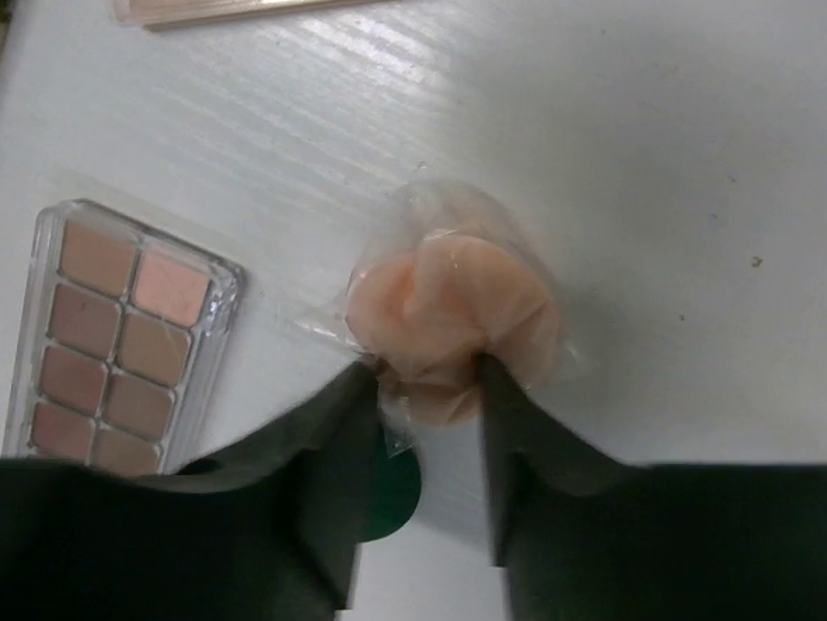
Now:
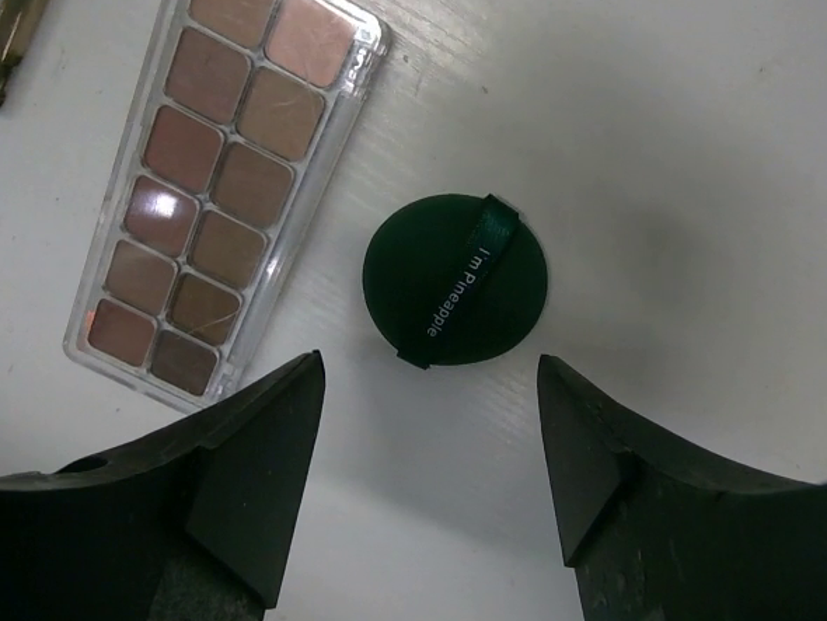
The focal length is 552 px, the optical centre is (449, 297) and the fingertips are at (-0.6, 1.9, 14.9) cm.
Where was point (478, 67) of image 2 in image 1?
[329, 299]
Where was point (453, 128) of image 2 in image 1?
[315, 349]
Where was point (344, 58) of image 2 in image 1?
[202, 302]
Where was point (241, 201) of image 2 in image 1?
[131, 420]
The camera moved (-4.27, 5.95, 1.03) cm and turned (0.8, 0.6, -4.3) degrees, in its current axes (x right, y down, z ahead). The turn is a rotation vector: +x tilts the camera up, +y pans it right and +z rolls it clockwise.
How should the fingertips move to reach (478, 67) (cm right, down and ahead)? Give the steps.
Same point in image 1: (329, 299)
Lens distortion: small
Corrected for the turn = (329, 299) rotated by (-0.8, -0.6, 4.3) degrees = (323, 297)
Parallax in y = 297 − 67 = 230 px
Pixels from centre = 297 − 297 = 0 px
Depth = (focal length × move down − pixels from centre × move ahead) / parallax = (552 × 5.95 − 0 × 1.03) / 230 = (3284.4 − 0) / 230 = 3284.4 / 230 = 14.3 cm
Right of the camera = (x − centre x) × depth / focal length = (478 − 449) × 14.3 / 552 = 0.8 cm
Down from the camera = (y − centre y) × depth / focal length = (67 − 297) × 14.3 / 552 = -6.0 cm
From the fingertips = (right, down, depth) − fingertips = (0.8, -6.0, 14.3) − (-0.6, 1.9, 14.9) = (1.4, -7.9, -0.6) cm
If I closed now, would that point be between the fingertips? no
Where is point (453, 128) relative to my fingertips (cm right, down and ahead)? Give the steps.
Same point in image 1: (315, 349)
Lens distortion: small
Corrected for the turn = (315, 349) rotated by (-0.8, -0.6, 4.3) degrees = (305, 346)
Parallax in y = 346 − 128 = 218 px
Pixels from centre = 346 − 297 = 49 px
Depth = (focal length × move down − pixels from centre × move ahead) / parallax = (552 × 5.95 − 49 × 1.03) / 218 = (3284.4 − 50.47) / 218 = 3233.93 / 218 = 14.8 cm
Right of the camera = (x − centre x) × depth / focal length = (453 − 449) × 14.8 / 552 = 0.1 cm
Down from the camera = (y − centre y) × depth / focal length = (128 − 297) × 14.8 / 552 = -4.5 cm
From the fingertips = (right, down, depth) − fingertips = (0.1, -4.5, 14.8) − (-0.6, 1.9, 14.9) = (0.7, -6.4, -0.1) cm
If I closed now, would that point be between the fingertips? no
